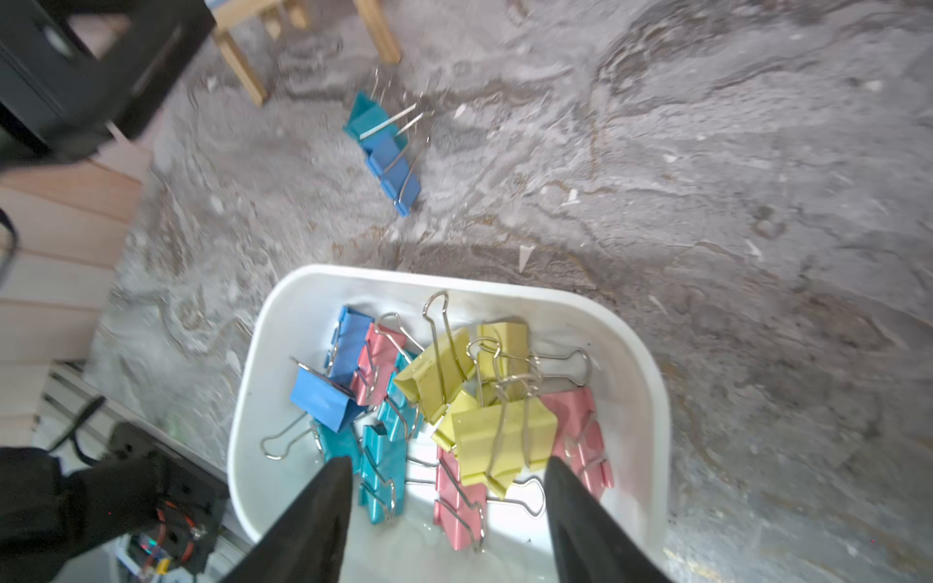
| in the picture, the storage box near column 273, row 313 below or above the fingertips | Above. |
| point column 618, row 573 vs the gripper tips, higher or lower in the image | Lower. |
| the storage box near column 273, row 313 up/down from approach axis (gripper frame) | Down 3.0 cm. |
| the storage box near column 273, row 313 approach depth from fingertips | 13.5 cm. |
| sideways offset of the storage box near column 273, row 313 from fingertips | Left 12.5 cm. |
